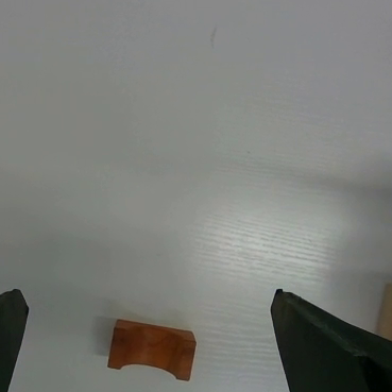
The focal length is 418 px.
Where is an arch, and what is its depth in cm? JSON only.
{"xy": [152, 348], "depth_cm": 30.7}
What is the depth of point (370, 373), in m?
0.080
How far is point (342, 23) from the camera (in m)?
0.312
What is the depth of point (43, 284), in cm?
31.7
